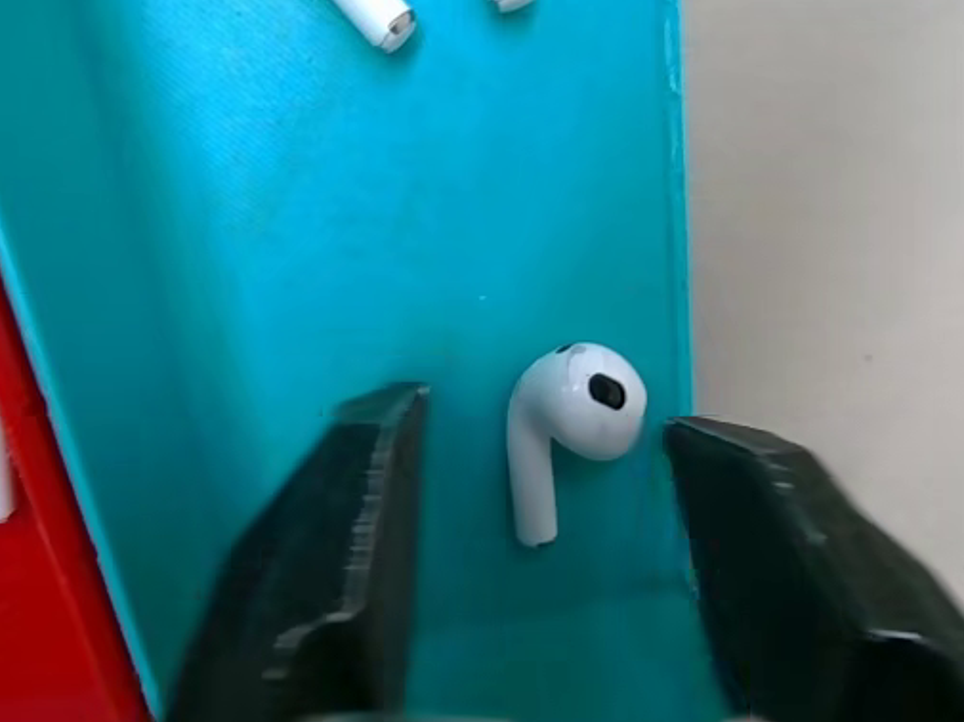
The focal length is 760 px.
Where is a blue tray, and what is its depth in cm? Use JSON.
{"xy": [277, 214], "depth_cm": 10.3}
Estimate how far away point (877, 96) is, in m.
0.11
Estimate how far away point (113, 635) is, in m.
0.10
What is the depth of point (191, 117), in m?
0.10
